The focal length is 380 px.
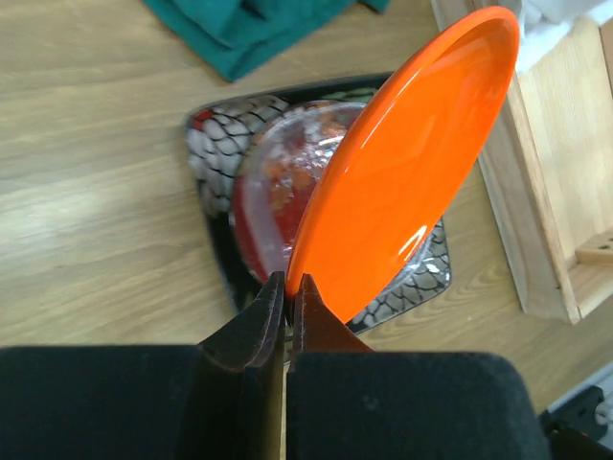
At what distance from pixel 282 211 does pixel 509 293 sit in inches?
11.24

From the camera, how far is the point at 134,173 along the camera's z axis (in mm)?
254

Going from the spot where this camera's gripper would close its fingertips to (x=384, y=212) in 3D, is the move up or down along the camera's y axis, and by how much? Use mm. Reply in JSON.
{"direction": "up", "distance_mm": 30}

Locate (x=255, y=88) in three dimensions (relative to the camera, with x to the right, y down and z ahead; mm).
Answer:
(-40, -110, 281)

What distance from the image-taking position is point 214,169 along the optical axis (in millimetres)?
253

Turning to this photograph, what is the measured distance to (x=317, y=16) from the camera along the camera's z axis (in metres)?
0.29

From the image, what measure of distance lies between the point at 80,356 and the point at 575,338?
1.821 ft

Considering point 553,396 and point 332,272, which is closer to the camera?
point 332,272

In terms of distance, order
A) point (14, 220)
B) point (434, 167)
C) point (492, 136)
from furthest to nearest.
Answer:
1. point (492, 136)
2. point (14, 220)
3. point (434, 167)

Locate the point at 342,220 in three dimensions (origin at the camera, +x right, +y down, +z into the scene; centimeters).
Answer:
(1.5, -0.6, 16.6)

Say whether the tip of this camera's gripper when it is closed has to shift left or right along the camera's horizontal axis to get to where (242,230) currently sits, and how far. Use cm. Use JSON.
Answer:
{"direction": "left", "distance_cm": 3.8}

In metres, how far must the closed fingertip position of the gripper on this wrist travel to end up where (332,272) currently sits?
0.04

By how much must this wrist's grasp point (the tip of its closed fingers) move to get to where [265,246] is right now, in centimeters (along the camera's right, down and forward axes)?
(-2.3, -1.0, 10.5)

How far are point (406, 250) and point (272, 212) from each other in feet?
0.31

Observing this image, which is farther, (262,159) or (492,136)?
(492,136)

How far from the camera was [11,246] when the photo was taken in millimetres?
230

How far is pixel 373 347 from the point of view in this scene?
339 millimetres

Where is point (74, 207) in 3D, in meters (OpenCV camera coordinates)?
(-0.152, -0.018, 0.241)

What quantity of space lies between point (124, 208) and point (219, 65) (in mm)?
117

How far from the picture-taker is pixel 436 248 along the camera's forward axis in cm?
32.8

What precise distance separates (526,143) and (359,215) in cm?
23.2

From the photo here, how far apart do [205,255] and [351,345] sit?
0.21 meters

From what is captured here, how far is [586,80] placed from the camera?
1.369ft

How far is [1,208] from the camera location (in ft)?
0.74

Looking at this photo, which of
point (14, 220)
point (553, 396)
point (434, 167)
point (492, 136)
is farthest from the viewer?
point (553, 396)

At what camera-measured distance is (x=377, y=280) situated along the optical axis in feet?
0.69

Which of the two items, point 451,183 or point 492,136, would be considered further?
point 492,136
